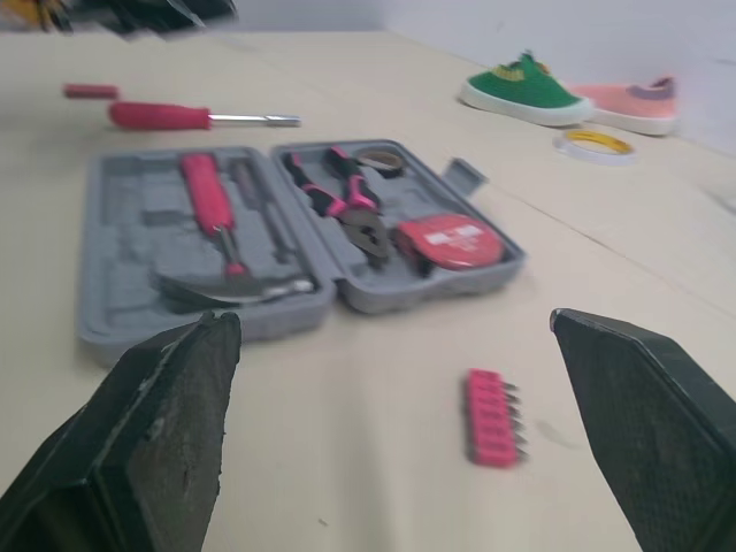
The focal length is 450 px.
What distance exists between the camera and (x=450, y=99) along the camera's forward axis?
2.070 ft

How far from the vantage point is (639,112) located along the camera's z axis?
605 mm

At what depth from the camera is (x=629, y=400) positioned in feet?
0.239

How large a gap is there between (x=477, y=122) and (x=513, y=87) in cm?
7.8

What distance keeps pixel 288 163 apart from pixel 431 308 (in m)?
0.177

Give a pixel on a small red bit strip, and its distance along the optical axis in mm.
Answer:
[90,90], 457 mm

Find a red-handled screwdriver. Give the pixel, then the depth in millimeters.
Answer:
[173, 116], 414 millimeters

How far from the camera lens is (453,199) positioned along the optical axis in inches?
13.32

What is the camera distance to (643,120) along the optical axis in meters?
0.605

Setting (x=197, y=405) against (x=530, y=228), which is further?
(x=530, y=228)

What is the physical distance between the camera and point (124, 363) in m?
0.068

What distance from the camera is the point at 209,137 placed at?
1.376 ft

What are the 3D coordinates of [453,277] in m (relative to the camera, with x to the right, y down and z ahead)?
(0.048, 0.001, 0.263)

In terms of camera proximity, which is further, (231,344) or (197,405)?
(231,344)

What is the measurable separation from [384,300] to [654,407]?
0.184 metres

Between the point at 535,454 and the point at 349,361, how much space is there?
0.314 feet

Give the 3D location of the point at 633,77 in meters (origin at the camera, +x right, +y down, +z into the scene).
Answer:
(0.379, -0.287, 0.649)

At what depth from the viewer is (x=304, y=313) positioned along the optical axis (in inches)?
9.04
